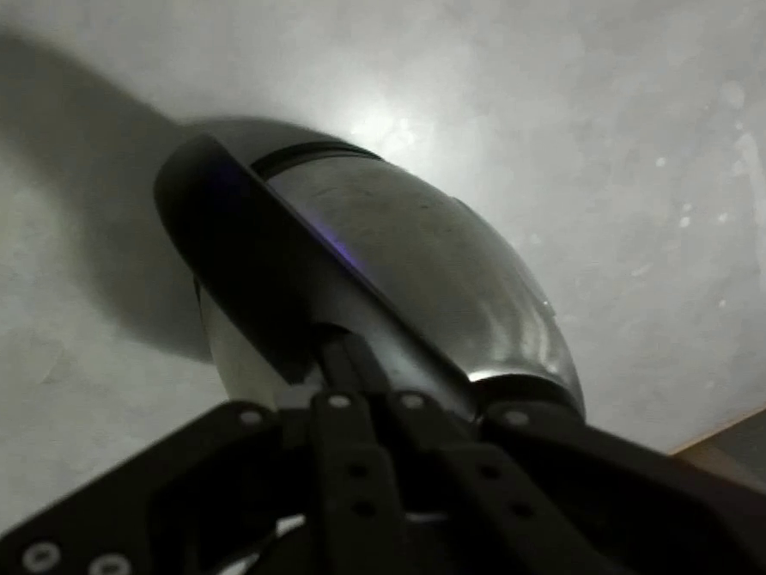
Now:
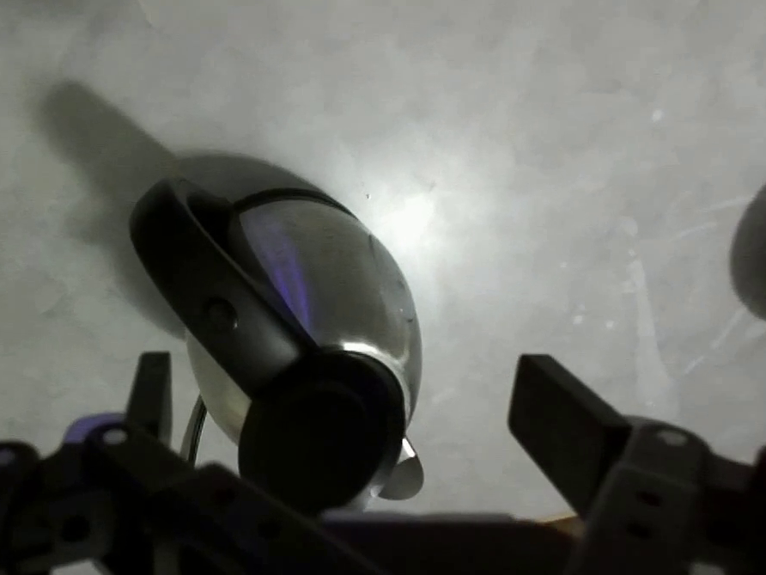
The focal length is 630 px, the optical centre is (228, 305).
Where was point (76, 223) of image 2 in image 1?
[55, 264]
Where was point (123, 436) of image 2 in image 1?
on the gripper
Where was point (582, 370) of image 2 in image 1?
[695, 280]
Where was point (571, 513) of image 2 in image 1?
[700, 439]
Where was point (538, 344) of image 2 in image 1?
[642, 262]
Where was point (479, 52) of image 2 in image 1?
out of view
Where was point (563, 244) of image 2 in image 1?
[656, 137]
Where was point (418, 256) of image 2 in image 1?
[484, 196]
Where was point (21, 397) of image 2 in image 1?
[42, 483]
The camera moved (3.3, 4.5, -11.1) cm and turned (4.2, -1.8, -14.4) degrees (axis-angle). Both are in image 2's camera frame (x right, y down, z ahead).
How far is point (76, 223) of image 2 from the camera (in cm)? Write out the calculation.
In image 1: (55, 264)
Lens distortion: small
Without the rotation = (55, 264) rotated by (-4.2, 1.8, 14.4) degrees = (86, 271)
Disparity in y = 271 - 223 = 48 px
Pixels from centre = 271 - 305 = -34 px
Depth = (focal length × move down - pixels from centre × move ahead) / disparity = (630 × 4.5 - (-34) × (-11.1)) / 48 = (2835 - 377.4) / 48 = 2457.6 / 48 = 51.2 cm
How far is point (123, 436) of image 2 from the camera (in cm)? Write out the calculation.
In image 1: it moves with the camera, so can't triangulate
Estimated depth ≈ 11.5 cm
